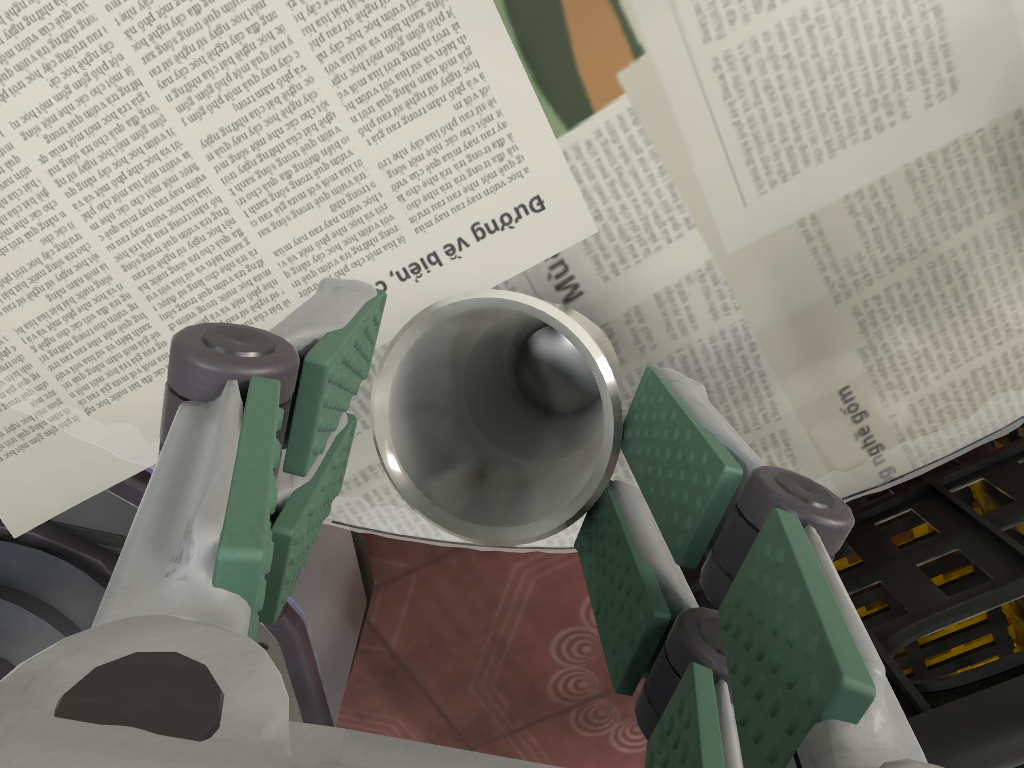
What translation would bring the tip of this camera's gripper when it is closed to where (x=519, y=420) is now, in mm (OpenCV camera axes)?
(8, -2, 105)

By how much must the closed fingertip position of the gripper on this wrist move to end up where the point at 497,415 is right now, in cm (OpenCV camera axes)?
(0.0, -0.5, 9.5)

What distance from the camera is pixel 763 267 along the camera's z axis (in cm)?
24.7

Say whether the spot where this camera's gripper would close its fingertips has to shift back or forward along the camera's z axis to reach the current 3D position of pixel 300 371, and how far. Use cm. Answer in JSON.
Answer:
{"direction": "back", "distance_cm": 3.2}

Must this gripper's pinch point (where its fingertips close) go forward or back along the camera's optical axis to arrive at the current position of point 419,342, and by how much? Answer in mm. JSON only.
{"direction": "forward", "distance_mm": 27}

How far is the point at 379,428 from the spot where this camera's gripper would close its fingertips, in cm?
3.7

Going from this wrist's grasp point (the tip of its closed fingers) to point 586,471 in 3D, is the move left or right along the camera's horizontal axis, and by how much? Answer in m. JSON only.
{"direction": "right", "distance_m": 0.024}

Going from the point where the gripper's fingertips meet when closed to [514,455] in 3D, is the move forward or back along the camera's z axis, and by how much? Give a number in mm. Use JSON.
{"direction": "forward", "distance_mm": 76}

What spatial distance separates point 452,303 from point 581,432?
0.092m

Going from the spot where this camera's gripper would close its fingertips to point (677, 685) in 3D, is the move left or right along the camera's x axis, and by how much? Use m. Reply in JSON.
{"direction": "right", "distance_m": 0.032}

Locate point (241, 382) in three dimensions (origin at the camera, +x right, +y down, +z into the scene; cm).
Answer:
(-3.4, 0.0, 7.7)

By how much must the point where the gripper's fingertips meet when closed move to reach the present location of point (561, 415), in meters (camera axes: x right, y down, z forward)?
(0.025, -0.003, 0.121)

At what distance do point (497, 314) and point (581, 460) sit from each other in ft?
0.163

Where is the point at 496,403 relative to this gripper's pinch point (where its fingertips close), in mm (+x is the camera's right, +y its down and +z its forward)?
(-1, -9, 99)

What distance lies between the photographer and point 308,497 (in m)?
0.107

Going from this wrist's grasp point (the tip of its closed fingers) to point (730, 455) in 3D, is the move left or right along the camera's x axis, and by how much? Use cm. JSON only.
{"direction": "right", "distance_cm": 4.1}

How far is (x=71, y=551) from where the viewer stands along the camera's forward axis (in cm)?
38.6

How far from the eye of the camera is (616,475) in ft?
0.920

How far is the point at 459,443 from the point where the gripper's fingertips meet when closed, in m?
0.062

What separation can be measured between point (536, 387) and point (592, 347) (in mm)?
115
